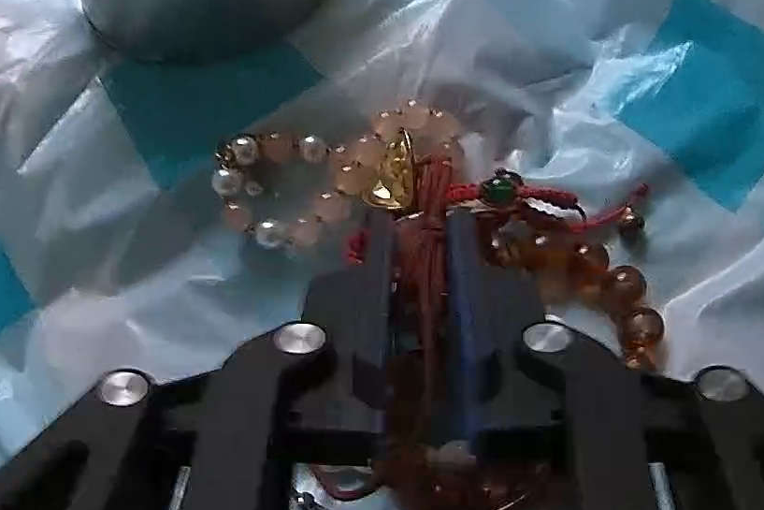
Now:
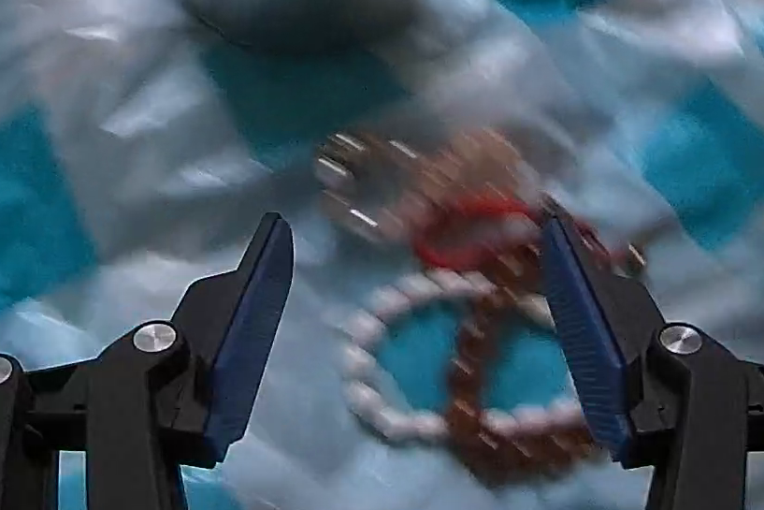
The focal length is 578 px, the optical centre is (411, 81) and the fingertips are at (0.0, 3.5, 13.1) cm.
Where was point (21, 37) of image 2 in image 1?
out of view
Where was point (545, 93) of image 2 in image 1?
[487, 46]
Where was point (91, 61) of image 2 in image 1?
[2, 106]
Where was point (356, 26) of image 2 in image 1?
[274, 17]
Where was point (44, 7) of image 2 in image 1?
out of view
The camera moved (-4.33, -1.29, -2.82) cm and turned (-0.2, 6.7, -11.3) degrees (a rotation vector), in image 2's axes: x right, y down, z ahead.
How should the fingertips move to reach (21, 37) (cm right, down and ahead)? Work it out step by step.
In image 1: out of view, so can't triangulate
Depth by eye ≈ 15.7 cm
Right of the camera ≈ -12.7 cm
Down from the camera ≈ -1.4 cm
From the fingertips = (right, down, depth) − fingertips = (-12.7, -1.4, 15.7) − (0.0, 3.5, 13.1) = (-12.7, -4.9, 2.6) cm
Between the fingers? no
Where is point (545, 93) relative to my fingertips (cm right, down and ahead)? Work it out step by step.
In image 1: (487, 46)
Lens distortion: small
Corrected for the turn = (487, 46) rotated by (0.2, -6.7, 11.3) degrees = (425, 53)
Disparity in x = 425 − 545 = -120 px
Pixels from centre = 425 − 411 = 14 px
Depth = (focal length × move right − pixels from centre × move ahead) / disparity = (578 × (-4.33) − 14 × (-2.82)) / (-120) = (-2502.74 − (-39.48)) / (-120) = -2463.26 / (-120) = 20.5 cm
Right of the camera = (x − centre x) × depth / focal length = (545 − 411) × 20.5 / 578 = 4.8 cm
Down from the camera = (y − centre y) × depth / focal length = (93 − 81) × 20.5 / 578 = 0.4 cm
From the fingertips = (right, down, depth) − fingertips = (4.8, 0.4, 20.5) − (0.0, 3.5, 13.1) = (4.8, -3.1, 7.4) cm
Between the fingers? no
